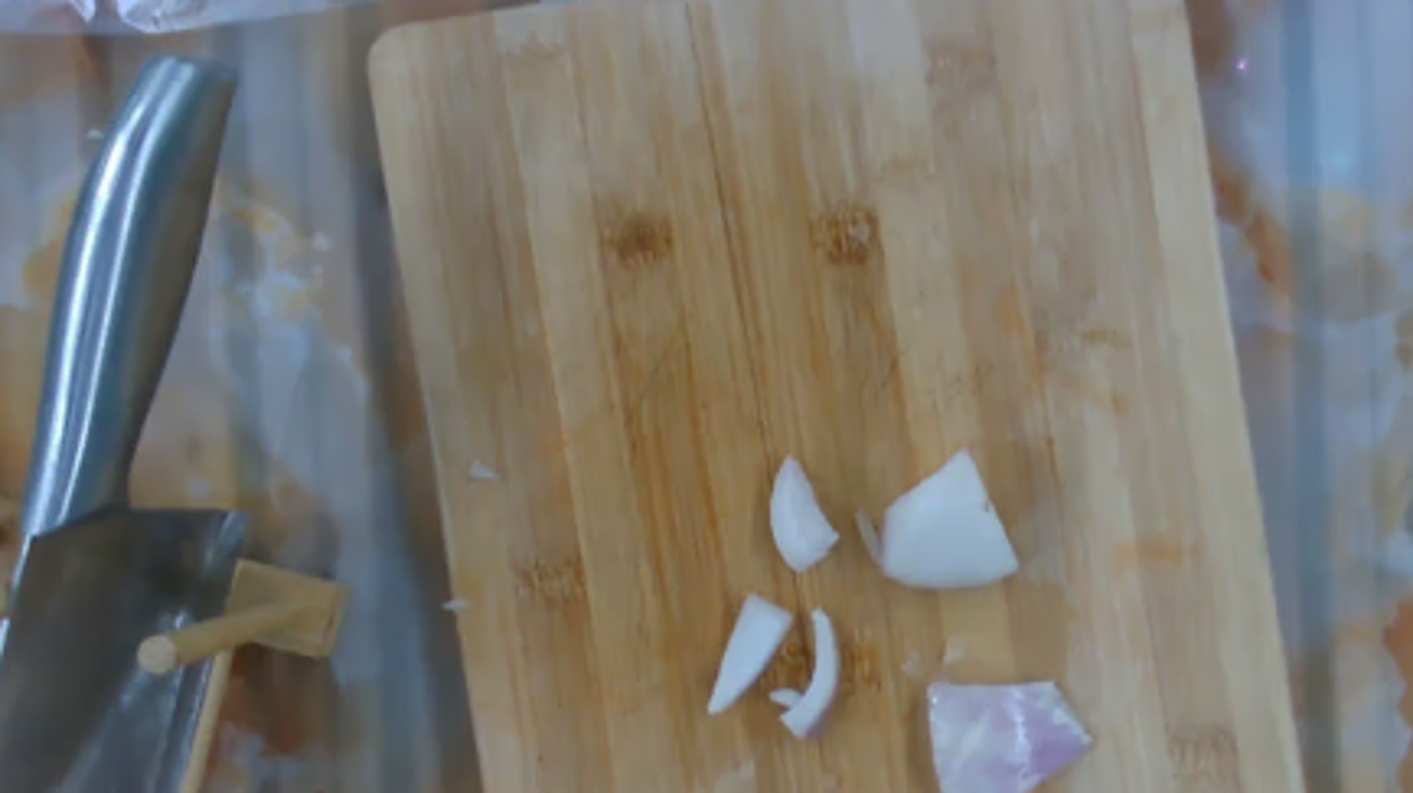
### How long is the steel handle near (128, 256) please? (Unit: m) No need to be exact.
0.11

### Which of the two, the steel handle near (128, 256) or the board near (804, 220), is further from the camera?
board

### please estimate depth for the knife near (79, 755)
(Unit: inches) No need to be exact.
15

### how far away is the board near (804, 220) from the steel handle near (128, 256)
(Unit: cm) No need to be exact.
18

